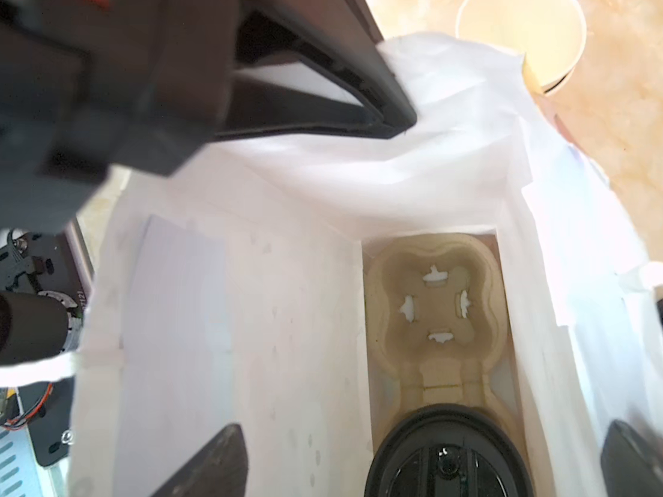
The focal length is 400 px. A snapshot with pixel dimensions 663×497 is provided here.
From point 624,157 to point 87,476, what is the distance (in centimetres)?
41.1

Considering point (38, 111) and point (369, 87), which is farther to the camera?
point (369, 87)

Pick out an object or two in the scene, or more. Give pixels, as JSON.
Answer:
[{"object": "carrier", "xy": [432, 302]}]

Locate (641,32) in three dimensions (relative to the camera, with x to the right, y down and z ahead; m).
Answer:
(0.315, -0.206, 0.342)

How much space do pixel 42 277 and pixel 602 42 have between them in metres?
0.590

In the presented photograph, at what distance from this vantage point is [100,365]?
0.116 metres

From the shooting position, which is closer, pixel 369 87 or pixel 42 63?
pixel 42 63

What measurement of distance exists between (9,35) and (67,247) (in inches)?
17.83

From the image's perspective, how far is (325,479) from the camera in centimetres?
21.4

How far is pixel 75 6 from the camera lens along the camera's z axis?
0.177ft

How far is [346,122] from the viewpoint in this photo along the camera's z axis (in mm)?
129

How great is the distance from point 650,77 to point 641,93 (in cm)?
2.1

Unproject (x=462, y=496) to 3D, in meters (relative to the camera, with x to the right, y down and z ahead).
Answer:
(0.066, 0.113, 0.197)

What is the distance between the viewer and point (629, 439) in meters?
0.079

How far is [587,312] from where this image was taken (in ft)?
0.334

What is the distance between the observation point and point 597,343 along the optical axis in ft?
0.321

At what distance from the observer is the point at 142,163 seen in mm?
73
